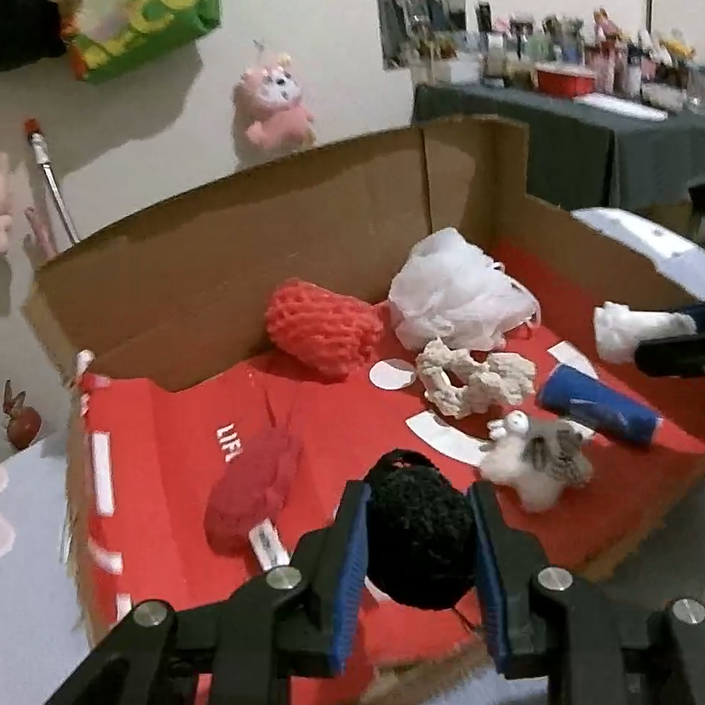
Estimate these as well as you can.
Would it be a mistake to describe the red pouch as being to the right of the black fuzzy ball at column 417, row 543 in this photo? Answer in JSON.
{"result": "yes"}
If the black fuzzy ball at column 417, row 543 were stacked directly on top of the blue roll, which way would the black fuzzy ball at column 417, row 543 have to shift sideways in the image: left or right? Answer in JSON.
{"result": "right"}
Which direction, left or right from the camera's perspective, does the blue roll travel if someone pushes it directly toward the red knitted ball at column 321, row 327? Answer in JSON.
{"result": "left"}
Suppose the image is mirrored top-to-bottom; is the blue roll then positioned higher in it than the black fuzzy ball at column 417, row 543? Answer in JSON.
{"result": "no"}
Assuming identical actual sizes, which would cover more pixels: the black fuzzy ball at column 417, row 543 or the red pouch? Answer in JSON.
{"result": "the black fuzzy ball"}
